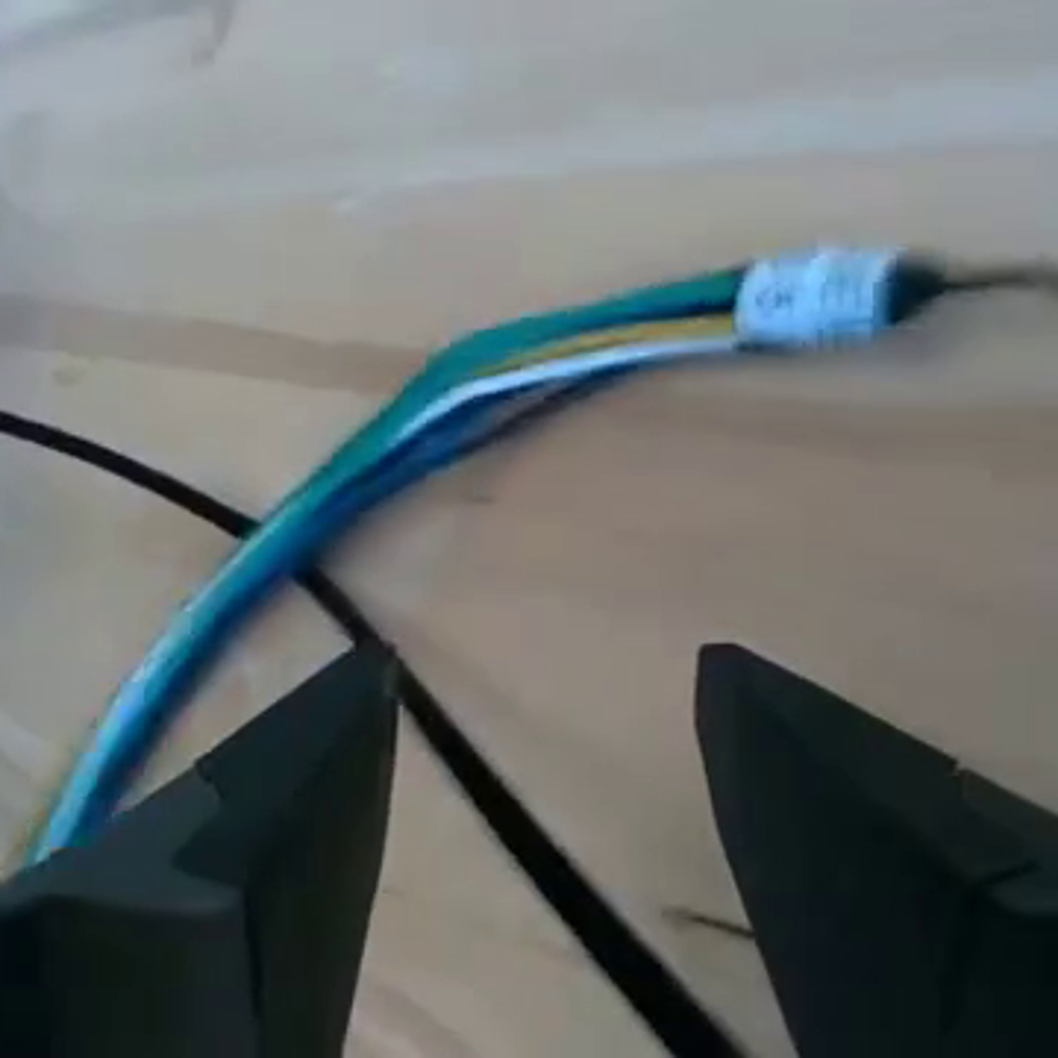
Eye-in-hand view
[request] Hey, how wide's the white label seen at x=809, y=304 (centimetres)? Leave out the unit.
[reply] 1.3
